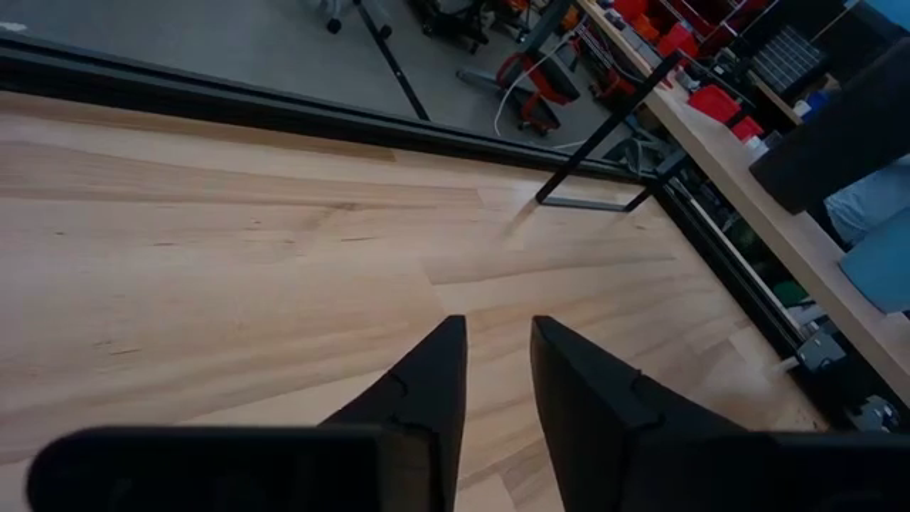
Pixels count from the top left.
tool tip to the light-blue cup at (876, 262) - 15.6 in
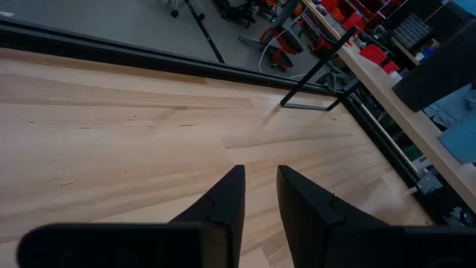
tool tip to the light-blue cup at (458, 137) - 15.6 in
